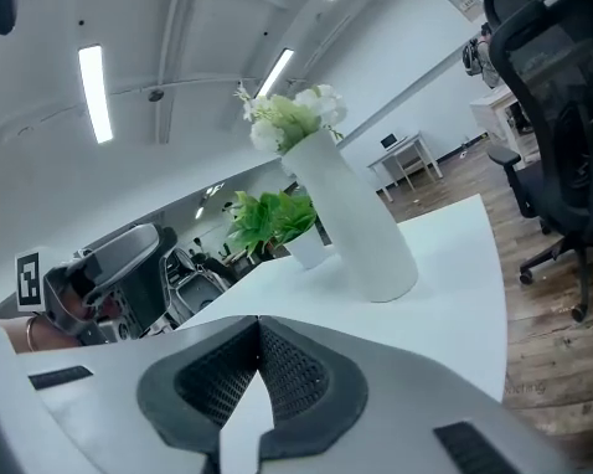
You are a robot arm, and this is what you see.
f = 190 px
How far does pixel (186,83) lie from the point of view of this shot (feet)? -> 5.5
What's the distance to the vase @ (357,217) from the camera position (feet)? -> 0.8
Is it the case that pixel (209,223) is closer to the camera than pixel (137,128)? True or false? -> False.
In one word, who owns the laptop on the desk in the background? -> Unknown
Check which of pixel (201,206) and pixel (369,91) is farther from the camera. -> pixel (201,206)
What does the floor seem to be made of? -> Wood or wood-look planks
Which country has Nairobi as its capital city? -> Kenya
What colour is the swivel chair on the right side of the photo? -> Black
